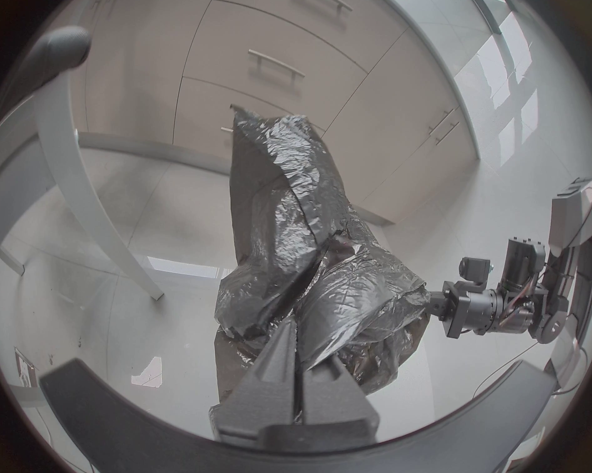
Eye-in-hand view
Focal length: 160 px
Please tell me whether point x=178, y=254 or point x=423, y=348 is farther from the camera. point x=423, y=348
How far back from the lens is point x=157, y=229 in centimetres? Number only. 36.7
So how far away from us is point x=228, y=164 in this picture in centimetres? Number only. 57.1
